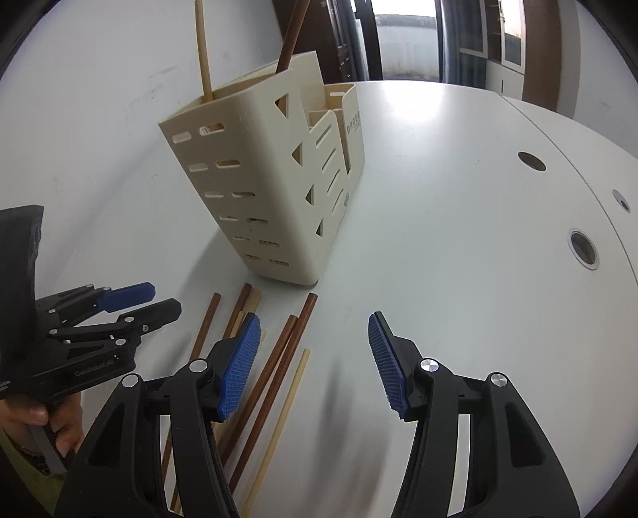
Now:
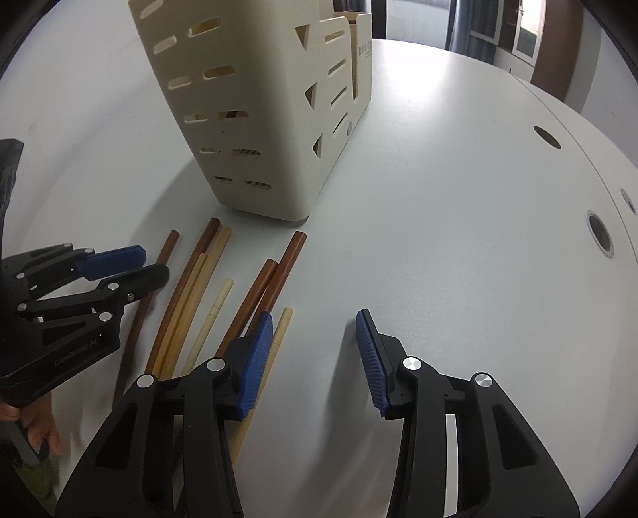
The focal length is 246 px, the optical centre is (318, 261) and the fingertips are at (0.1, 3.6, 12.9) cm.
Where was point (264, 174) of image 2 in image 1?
[282, 256]
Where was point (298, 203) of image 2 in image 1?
[309, 272]
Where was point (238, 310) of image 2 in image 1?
[270, 354]
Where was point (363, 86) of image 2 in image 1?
[355, 157]
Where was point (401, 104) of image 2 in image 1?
[394, 160]
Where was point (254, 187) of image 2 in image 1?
[276, 263]
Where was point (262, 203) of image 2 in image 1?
[282, 272]
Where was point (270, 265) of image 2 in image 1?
[292, 319]
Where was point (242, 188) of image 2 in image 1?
[267, 263]
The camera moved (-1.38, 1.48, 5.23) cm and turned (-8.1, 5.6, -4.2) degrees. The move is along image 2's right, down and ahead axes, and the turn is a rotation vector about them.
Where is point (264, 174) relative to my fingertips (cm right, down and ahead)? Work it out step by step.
Same point in image 1: (282, 256)
Lens distortion: too large to triangulate
Depth ~ 12.0 cm
Right of the camera ~ -2.8 cm
Down from the camera ~ -4.5 cm
Offset = (right, down, depth) - fingertips = (-2.8, -4.5, 12.0) - (0.1, 3.6, 12.9) = (-2.9, -8.1, -0.9) cm
Between the fingers? no
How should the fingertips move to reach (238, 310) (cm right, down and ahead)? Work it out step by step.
Same point in image 1: (270, 354)
Lens distortion: small
Corrected for the turn = (270, 354) rotated by (8.1, -5.6, 4.2) degrees = (242, 313)
Shift in x = 242 - 238 = 4 px, too small to triangulate
Depth ~ 12.9 cm
Right of the camera ~ -4.4 cm
Down from the camera ~ 2.7 cm
Offset = (right, down, depth) - fingertips = (-4.4, 2.7, 12.9) - (0.1, 3.6, 12.9) = (-4.5, -0.9, 0.0) cm
Between the fingers? maybe
